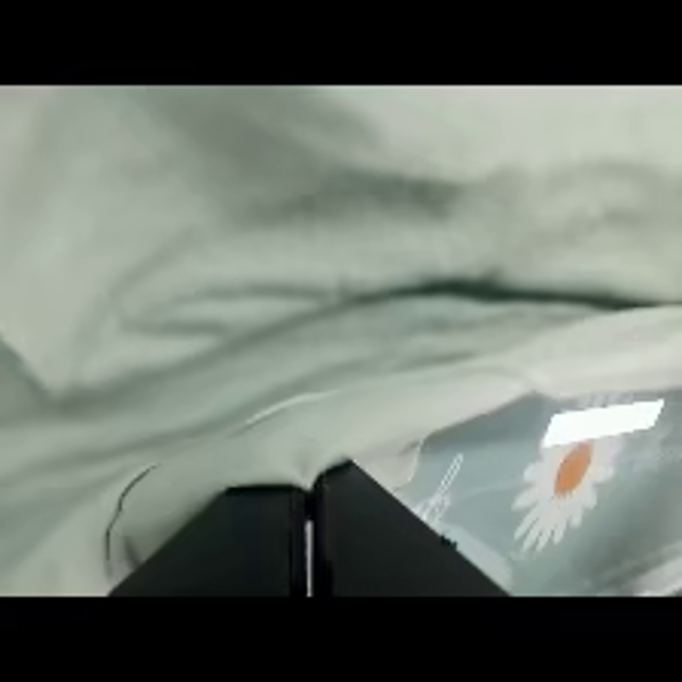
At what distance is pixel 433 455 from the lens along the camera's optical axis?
0.383 metres

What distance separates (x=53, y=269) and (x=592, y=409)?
358 millimetres

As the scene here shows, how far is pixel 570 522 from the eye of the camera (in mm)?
515

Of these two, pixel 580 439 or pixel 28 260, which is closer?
pixel 28 260

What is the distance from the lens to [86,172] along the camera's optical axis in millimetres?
222

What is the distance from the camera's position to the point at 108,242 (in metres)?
0.235

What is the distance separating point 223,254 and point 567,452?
0.303 meters

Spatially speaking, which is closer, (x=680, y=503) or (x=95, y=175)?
(x=95, y=175)

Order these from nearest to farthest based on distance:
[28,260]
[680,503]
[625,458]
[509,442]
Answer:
[28,260] → [509,442] → [625,458] → [680,503]

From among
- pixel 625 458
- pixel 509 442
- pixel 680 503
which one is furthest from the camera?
pixel 680 503

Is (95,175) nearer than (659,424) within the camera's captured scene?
Yes

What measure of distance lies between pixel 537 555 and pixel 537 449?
0.100 m

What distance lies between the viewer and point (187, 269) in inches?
9.98

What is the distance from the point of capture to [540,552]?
0.503 metres

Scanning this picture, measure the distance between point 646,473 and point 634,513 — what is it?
0.121 feet

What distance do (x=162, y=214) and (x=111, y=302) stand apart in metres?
0.034

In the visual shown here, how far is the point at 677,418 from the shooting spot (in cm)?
55.6

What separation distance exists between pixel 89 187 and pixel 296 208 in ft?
0.257

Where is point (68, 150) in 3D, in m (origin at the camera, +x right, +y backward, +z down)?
(-0.073, -0.215, -0.060)

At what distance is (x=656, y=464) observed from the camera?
56.9 cm

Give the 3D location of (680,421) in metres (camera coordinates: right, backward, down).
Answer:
(0.278, -0.562, 0.053)

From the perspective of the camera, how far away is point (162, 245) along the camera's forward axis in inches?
9.67

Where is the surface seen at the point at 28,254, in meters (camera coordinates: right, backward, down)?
(-0.087, -0.220, -0.030)
